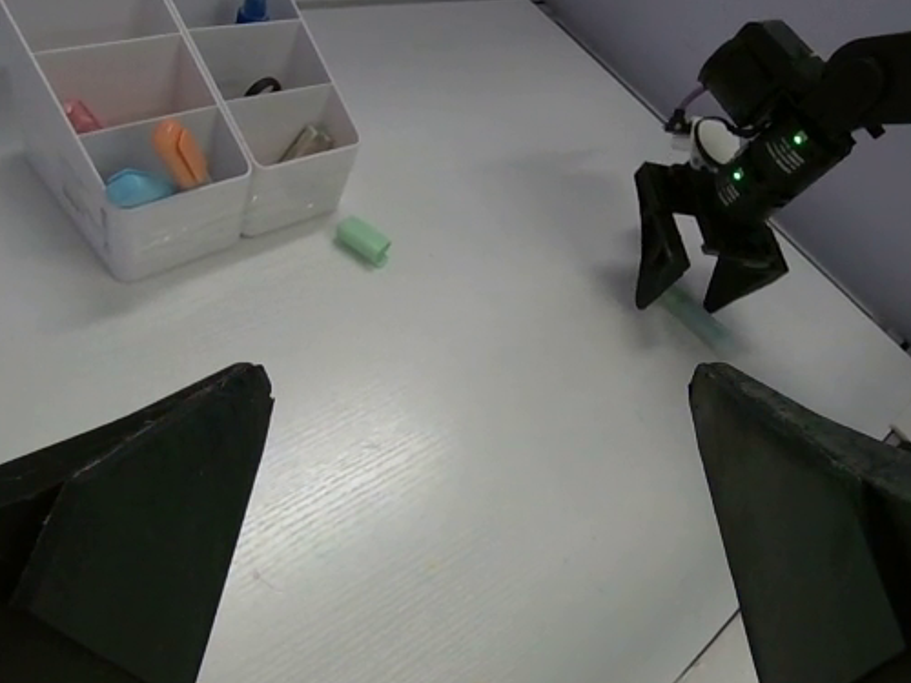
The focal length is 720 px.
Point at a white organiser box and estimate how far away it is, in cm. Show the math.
Position in the image: (97, 37)
Opposite edges: (25, 141), (310, 40)
Size in pixels = sqrt((310 - 25)^2 + (141 - 40)^2) = 302 px
Physical size ≈ 20.8 cm
Depth = focal length * physical size / size in pixels = 720 * 20.8 / 302 = 49.6 cm
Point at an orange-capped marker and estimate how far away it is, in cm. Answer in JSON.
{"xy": [175, 142], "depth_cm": 41.7}
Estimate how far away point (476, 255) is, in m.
0.609
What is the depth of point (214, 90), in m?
0.474
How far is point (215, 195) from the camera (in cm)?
46.4
